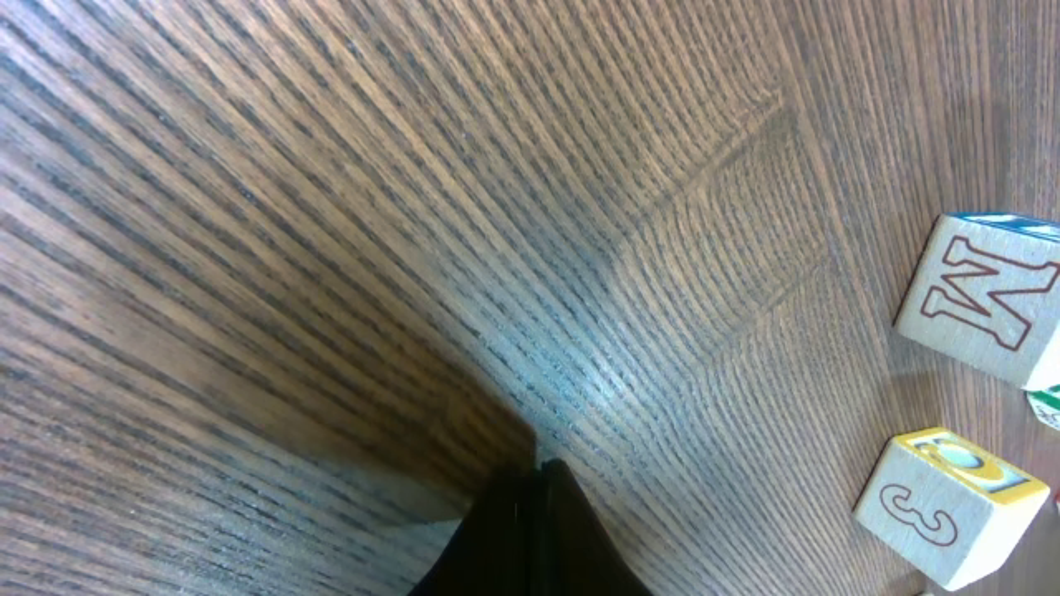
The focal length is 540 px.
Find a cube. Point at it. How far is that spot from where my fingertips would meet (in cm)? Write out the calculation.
Where the fingertips would meet: pixel (527, 489), depth ≈ 9.5 cm
Cube: pixel (951, 502), depth ≈ 14.4 cm
Forward = object depth - fingertip depth = 14.4 - 9.5 = 4.9 cm
Right of the fingertips ≈ 11.4 cm
Down from the fingertips ≈ 2.1 cm
Total distance = √(forward² + right² + down²) = √(4.9² + 11.4² + 2.1²) = 12.6 cm
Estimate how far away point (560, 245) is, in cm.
8.2
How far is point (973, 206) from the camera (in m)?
0.13
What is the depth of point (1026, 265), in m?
0.11
